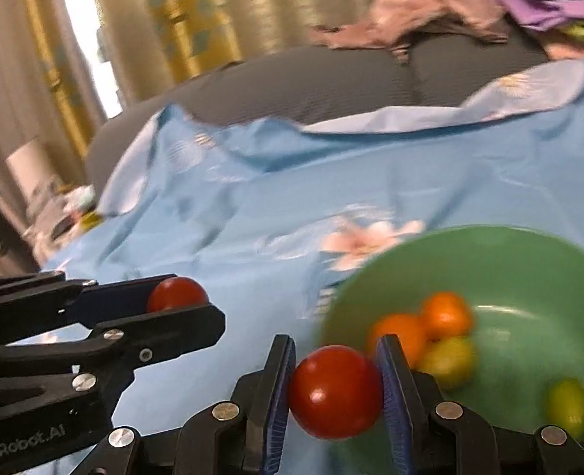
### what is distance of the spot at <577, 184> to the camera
35.1cm

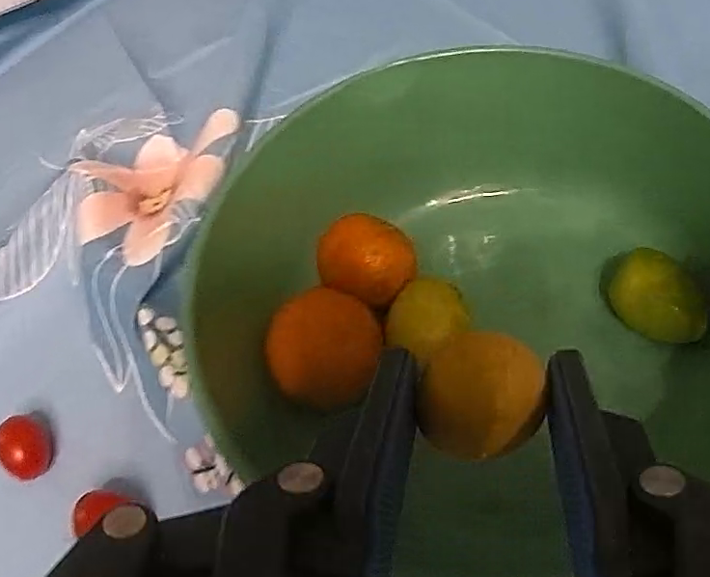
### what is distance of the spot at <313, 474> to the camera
8.4cm

